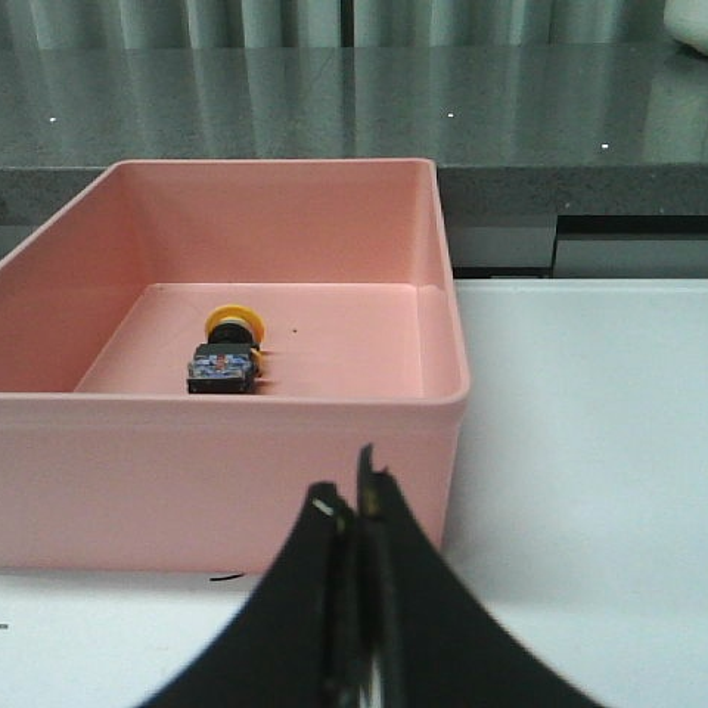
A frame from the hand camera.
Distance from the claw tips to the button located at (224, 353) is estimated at 32.6 cm.
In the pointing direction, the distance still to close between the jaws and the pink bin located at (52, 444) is 15.5 cm.
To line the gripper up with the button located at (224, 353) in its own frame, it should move 7.4 cm left and 9.0 cm down.
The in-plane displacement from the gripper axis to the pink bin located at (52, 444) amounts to 11.7 cm left and 7.0 cm down.
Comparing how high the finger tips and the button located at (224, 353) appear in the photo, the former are lower.
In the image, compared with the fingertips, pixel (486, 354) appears higher.
